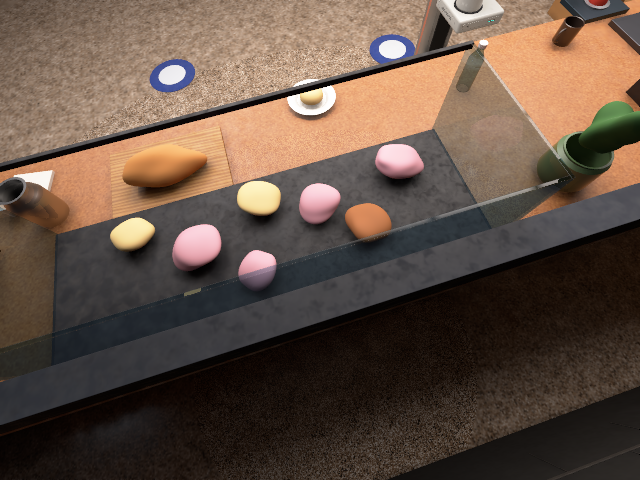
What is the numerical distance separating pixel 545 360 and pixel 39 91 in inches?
187.09

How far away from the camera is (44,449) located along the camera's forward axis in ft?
5.83

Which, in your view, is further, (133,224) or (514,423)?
(514,423)

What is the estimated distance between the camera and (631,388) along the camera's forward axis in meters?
1.77

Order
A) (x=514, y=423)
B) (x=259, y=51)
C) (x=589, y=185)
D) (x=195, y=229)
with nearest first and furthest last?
1. (x=195, y=229)
2. (x=589, y=185)
3. (x=514, y=423)
4. (x=259, y=51)

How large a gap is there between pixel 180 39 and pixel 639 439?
173.81 inches

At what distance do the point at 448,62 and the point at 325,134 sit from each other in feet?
2.46

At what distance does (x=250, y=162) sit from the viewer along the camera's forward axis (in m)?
1.32

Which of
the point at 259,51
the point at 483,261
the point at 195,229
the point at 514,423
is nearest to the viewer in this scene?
the point at 483,261

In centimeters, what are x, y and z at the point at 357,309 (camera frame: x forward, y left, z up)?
(84.8, -10.6, -19.6)

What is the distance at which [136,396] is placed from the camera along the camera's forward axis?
1864mm

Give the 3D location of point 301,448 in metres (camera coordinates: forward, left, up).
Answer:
(1.727, 0.106, -1.199)

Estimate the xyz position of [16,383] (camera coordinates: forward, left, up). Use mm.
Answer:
(811, 820, -388)

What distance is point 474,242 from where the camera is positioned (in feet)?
2.98

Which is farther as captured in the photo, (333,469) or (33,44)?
(33,44)

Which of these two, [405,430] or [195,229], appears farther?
[405,430]

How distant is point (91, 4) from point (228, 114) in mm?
3552

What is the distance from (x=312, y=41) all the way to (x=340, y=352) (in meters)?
2.92

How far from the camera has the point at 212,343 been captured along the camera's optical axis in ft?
2.72

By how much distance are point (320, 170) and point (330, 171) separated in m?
0.04

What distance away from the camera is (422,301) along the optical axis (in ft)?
6.59

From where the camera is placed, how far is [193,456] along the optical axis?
1.73 m

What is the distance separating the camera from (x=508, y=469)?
135.4 centimetres
